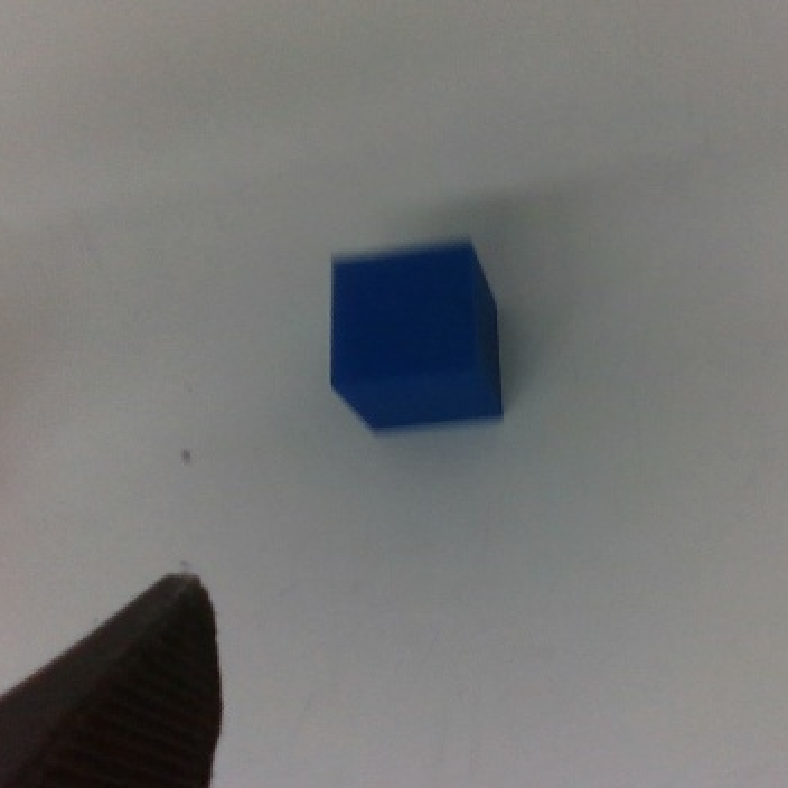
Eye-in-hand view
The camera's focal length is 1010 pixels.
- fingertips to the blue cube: 9.0 in
